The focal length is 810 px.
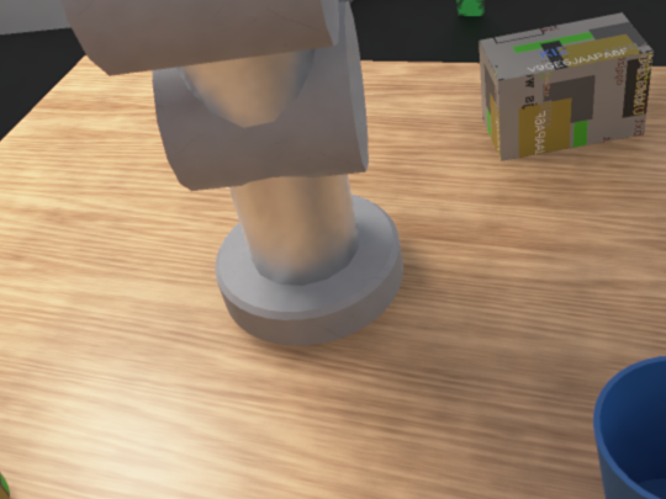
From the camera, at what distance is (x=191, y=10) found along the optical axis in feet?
1.182

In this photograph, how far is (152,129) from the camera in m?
0.824

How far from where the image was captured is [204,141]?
47.6 centimetres

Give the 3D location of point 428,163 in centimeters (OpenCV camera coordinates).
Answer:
(8.3, -7.5, 70.8)

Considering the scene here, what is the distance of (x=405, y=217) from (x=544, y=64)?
0.164 meters

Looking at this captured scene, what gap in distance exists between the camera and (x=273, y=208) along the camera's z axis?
52.5cm

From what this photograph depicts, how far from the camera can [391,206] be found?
0.673 m

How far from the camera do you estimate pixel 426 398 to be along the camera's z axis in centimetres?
52.6

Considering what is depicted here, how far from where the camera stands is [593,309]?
558mm

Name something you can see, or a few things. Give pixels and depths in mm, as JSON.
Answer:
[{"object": "box", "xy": [565, 86], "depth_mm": 650}]

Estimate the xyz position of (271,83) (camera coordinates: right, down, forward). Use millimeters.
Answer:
(-33, -90, 438)

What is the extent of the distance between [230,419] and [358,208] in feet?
0.620

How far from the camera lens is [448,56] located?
2462 mm

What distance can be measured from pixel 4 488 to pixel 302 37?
0.342 metres

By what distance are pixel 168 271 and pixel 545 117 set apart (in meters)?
0.334
